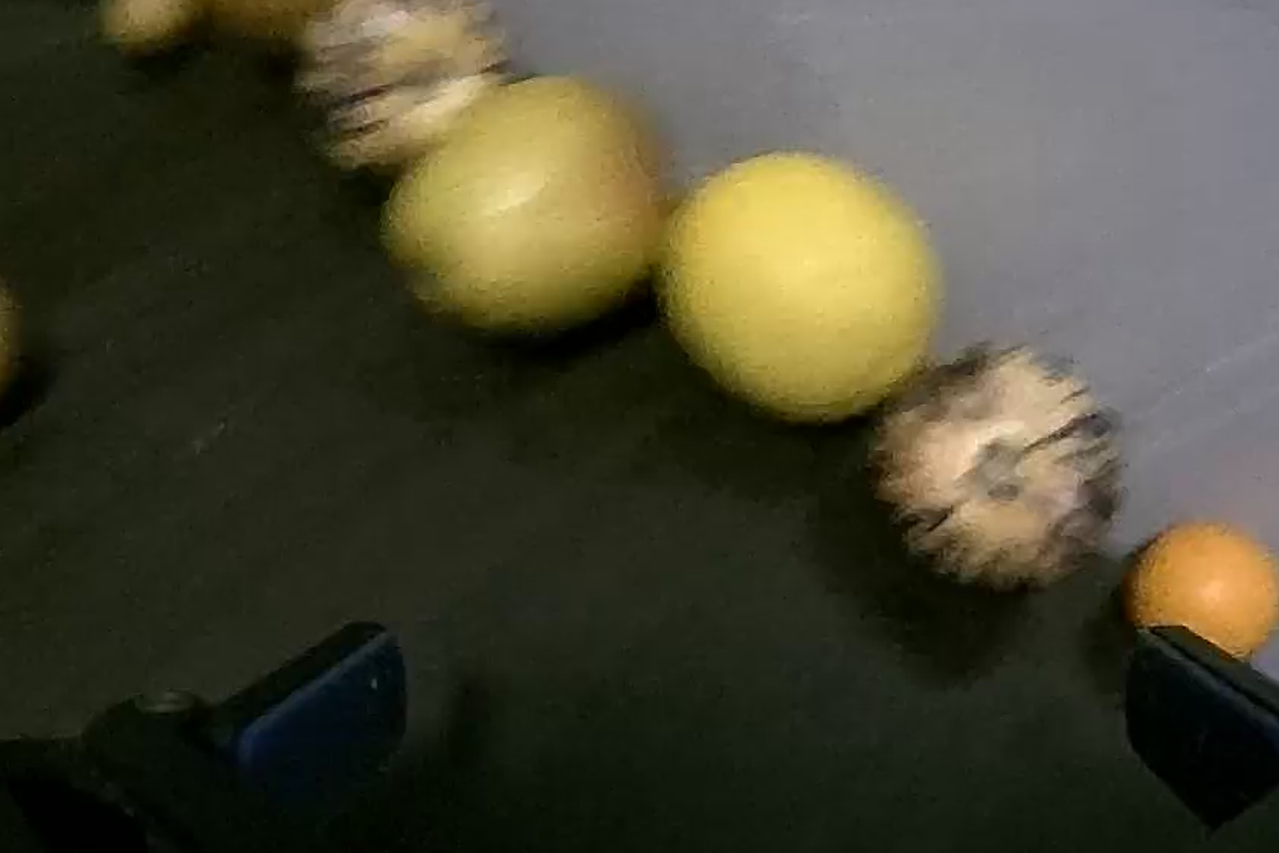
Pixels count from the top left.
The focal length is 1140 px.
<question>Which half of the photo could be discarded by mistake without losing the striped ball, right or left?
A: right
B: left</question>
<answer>A</answer>
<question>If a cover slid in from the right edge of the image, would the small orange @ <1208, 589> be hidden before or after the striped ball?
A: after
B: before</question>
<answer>B</answer>
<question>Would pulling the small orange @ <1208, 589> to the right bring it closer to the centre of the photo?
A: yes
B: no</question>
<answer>B</answer>
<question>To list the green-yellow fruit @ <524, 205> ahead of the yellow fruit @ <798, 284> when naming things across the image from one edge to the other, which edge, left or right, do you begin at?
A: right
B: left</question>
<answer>B</answer>
